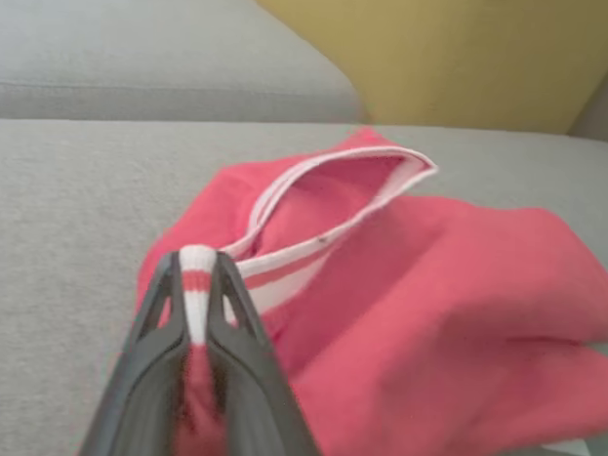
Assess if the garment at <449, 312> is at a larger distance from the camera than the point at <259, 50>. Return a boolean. false
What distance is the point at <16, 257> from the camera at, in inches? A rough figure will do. 8 in
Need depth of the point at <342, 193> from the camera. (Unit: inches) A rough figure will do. 8 in
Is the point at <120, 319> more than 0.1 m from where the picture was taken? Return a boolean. true
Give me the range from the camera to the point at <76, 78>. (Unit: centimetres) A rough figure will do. 48 cm
